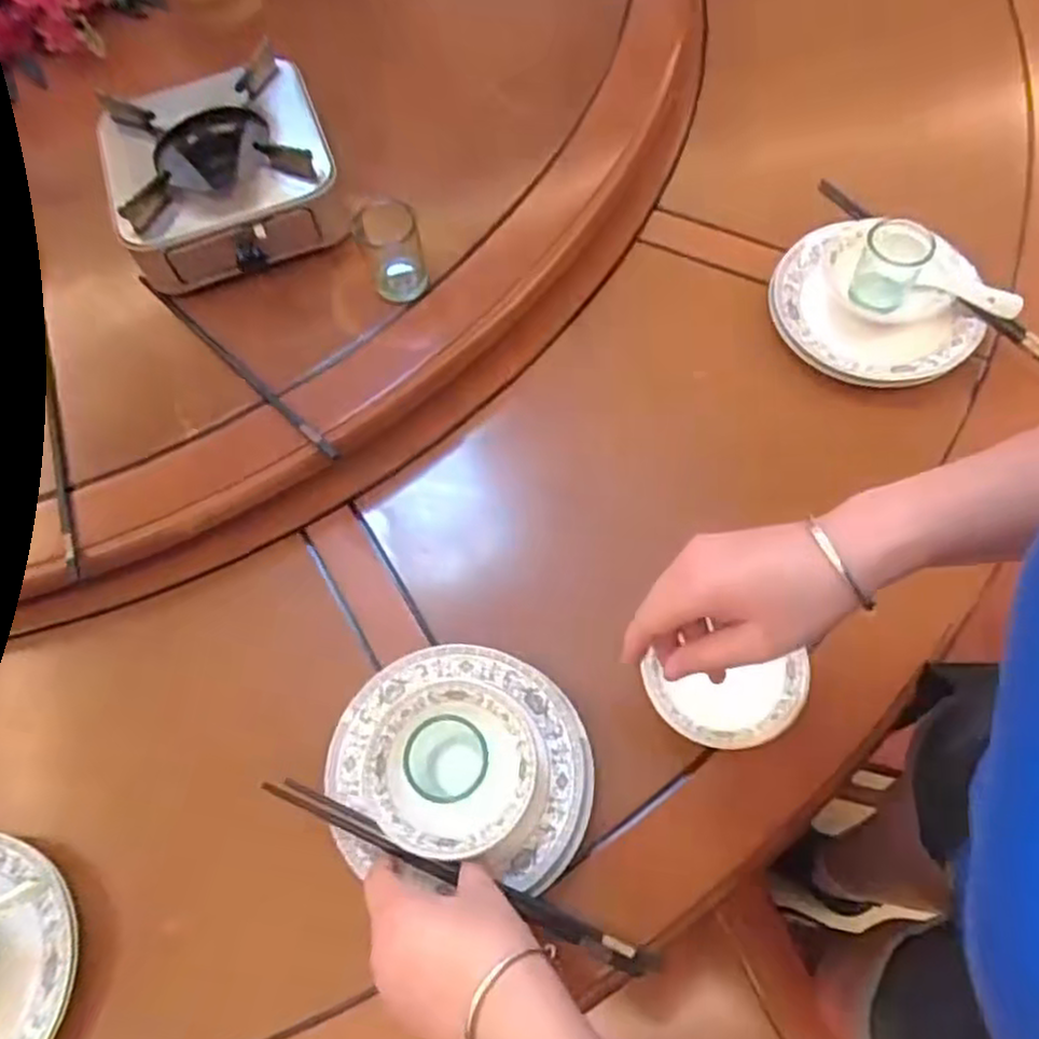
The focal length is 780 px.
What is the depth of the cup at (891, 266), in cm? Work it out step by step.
Edge pixels: (907, 219), (875, 313)
True span ≈ 8.3 cm
Apparent span = √((907 − 875)² + (313 − 219)²) = 99 px
Distance = focal length × true span ÷ apparent span = 780 × 8.3 ÷ 99 = 65.4 cm
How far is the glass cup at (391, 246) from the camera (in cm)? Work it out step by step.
Edge pixels: (378, 199), (404, 305)
True span ≈ 8.8 cm
Apparent span = √((404 − 378)² + (305 − 199)²) = 109 px
Distance = focal length × true span ÷ apparent span = 780 × 8.8 ÷ 109 = 63.0 cm
